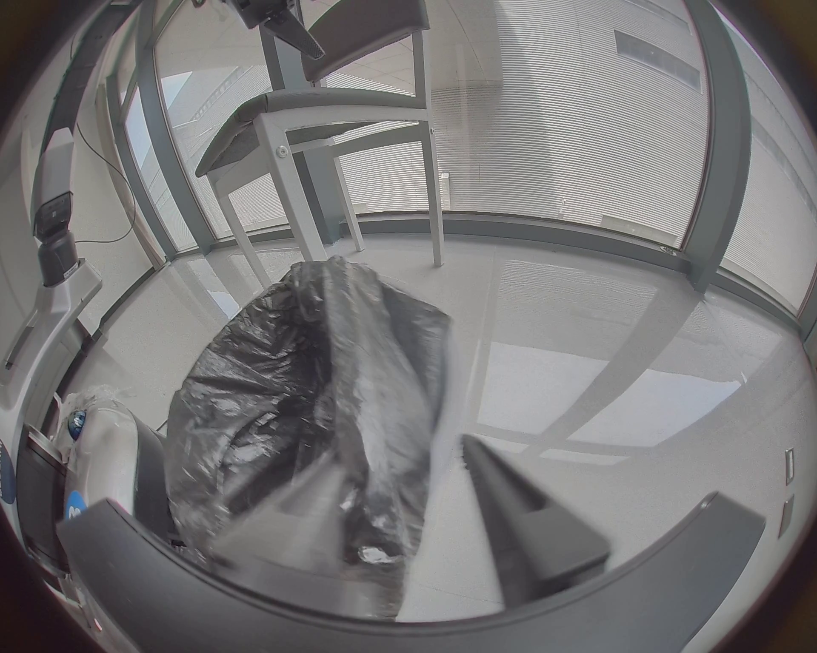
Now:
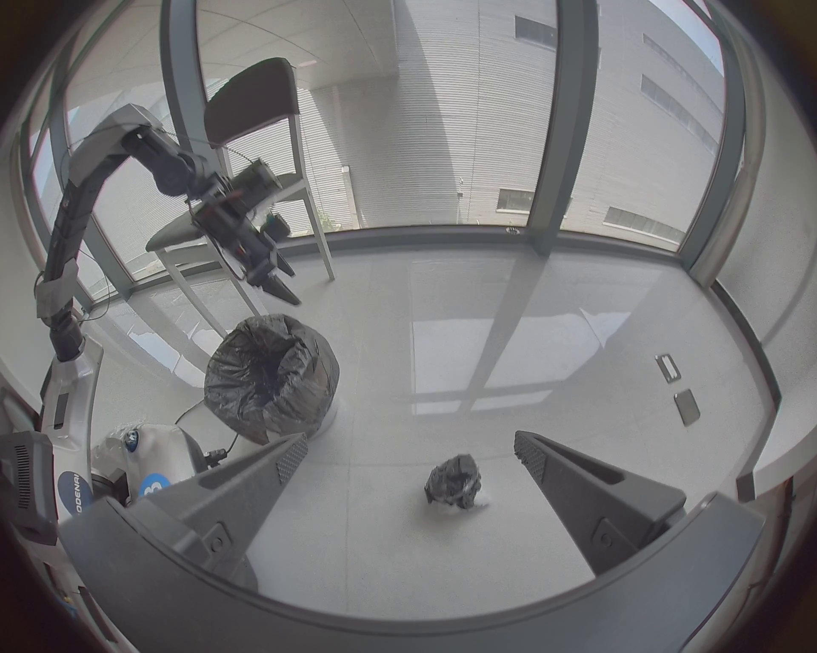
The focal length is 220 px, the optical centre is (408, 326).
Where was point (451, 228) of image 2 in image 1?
[598, 232]
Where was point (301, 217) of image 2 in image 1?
[406, 187]
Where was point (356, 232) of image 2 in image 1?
[474, 215]
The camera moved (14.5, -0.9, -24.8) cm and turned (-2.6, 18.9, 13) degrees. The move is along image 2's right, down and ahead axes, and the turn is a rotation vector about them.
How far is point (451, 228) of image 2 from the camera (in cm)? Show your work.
Match in image 1: (598, 232)
Lens distortion: too large to triangulate
Estimated depth ≈ 96.3 cm
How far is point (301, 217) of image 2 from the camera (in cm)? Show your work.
Match in image 1: (406, 187)
Lens distortion: too large to triangulate
Estimated depth ≈ 93.2 cm
